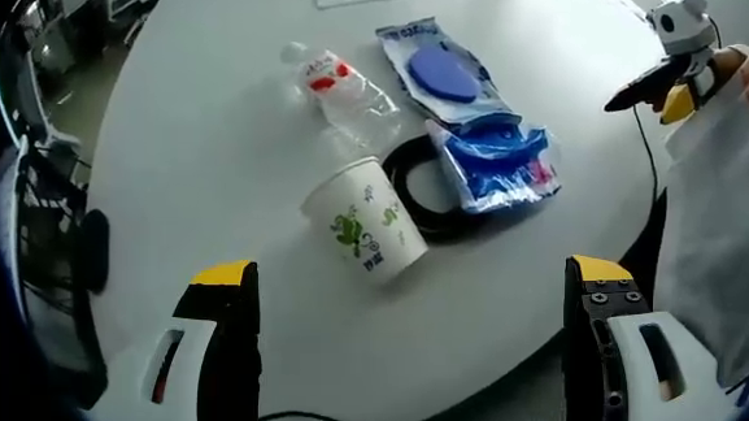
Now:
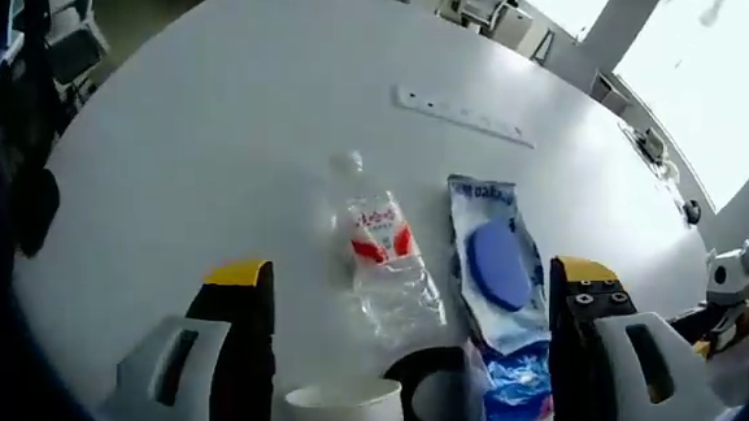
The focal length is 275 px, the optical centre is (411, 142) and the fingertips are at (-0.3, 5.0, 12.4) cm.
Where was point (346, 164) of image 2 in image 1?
[292, 52]
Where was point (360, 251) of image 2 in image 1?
[316, 88]
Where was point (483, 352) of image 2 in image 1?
[447, 130]
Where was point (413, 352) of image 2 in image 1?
[394, 150]
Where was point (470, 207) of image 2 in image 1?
[401, 44]
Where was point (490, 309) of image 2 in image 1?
[444, 104]
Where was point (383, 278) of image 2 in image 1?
[344, 100]
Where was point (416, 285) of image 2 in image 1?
[374, 100]
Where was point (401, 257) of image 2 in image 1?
[345, 77]
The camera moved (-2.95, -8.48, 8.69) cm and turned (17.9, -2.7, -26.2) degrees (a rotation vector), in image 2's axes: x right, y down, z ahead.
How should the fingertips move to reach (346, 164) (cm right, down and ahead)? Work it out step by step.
Same point in image 1: (292, 52)
Lens distortion: too large to triangulate
Depth by eye ≈ 24.5 cm
Right of the camera = (x - centre x) × depth / focal length = (346 - 411) × 24.5 / 275 = -5.8 cm
Down from the camera = (y - centre y) × depth / focal length = (164 - 142) × 24.5 / 275 = 2.0 cm
From the fingertips = (right, down, depth) - fingertips = (-5.8, 2.0, 24.5) - (-0.3, 5.0, 12.4) = (-5.5, -3.0, 12.1) cm
Is that point where the fingertips would close? no
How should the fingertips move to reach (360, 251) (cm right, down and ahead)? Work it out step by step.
Same point in image 1: (316, 88)
Lens distortion: too large to triangulate
Depth by eye ≈ 18.2 cm
Right of the camera ≈ -3.7 cm
Down from the camera ≈ 7.7 cm
From the fingertips = (right, down, depth) - fingertips = (-3.7, 7.7, 18.2) - (-0.3, 5.0, 12.4) = (-3.4, 2.7, 5.8) cm
Is that point where the fingertips would close? no
